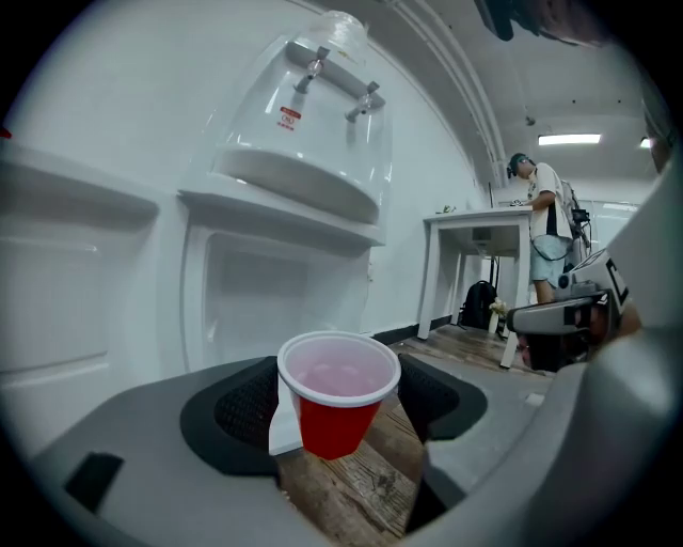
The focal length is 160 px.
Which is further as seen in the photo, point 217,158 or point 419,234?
point 419,234

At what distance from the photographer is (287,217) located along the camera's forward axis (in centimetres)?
17.9

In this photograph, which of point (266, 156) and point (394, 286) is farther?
point (394, 286)

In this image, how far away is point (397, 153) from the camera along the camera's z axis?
749mm

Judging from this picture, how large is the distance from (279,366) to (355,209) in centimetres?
20.0

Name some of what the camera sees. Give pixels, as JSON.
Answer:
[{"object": "red cup", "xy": [335, 397]}]

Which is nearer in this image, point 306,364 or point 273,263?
point 306,364

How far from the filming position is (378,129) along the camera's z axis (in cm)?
27.3

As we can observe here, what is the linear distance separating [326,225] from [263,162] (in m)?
0.10

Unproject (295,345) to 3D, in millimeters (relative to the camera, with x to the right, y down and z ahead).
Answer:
(-28, 43, 90)

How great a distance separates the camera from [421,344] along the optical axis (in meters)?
0.82

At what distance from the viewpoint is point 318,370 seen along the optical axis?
96 millimetres

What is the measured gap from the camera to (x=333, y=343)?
3.91 inches

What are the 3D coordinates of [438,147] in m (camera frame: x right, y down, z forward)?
(0.874, -1.139, 1.108)

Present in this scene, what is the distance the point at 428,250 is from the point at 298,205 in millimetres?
1018

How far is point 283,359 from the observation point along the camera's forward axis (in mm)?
75

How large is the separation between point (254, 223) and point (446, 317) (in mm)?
1631

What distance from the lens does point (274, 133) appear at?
173 millimetres
